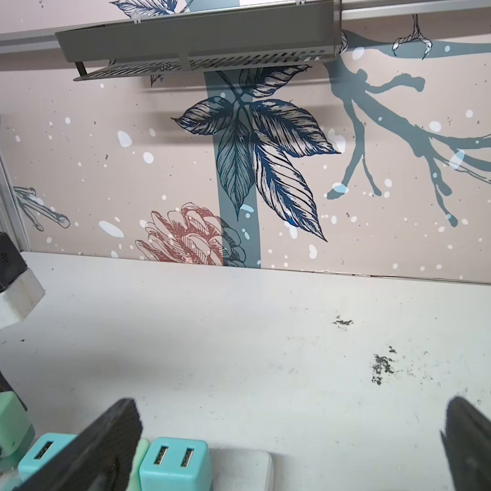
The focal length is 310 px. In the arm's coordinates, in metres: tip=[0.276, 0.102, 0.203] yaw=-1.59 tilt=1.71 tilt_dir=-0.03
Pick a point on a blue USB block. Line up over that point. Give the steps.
Blue USB block: at (49, 443)
Going straight down, the gripper lands: below the picture
Gap right in the picture ≈ -0.172 m
Gap up in the picture ≈ 0.091 m
Picture right, in the arm's axes = (cos(yaw), sin(yaw)) = (cos(-1.59), sin(-1.59)) = (-0.019, -1.000)
Picture up, in the arm's axes = (-sin(yaw), cos(yaw)) = (1.000, -0.019)
Move = gap right × picture right + gap up × picture up = -0.172 × (-0.019, -1.000) + 0.091 × (1.000, -0.019) = (0.094, 0.170) m
New position = tip + move = (0.276, 0.102) + (0.094, 0.170) = (0.370, 0.272) m
Length of the move = √(0.094² + 0.170²) = 0.194 m
Lined up already (within 0.02 m)? 0.194 ≥ 0.02, so no
